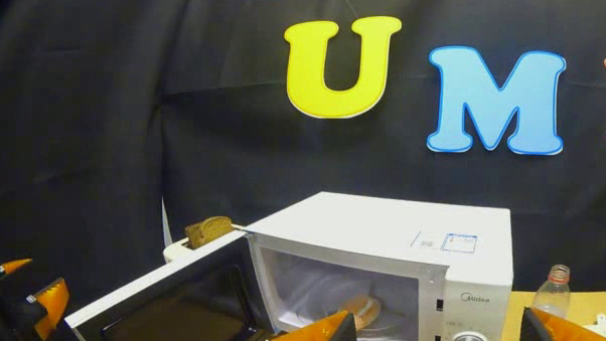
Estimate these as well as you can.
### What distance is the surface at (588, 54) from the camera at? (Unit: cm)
Its depth is about 50.3 centimeters.

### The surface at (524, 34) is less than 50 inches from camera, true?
yes

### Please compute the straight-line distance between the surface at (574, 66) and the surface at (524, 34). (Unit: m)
About 0.155 meters, straight-line.

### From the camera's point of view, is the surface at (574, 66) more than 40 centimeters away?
yes

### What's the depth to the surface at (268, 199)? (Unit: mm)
939 millimeters or so.

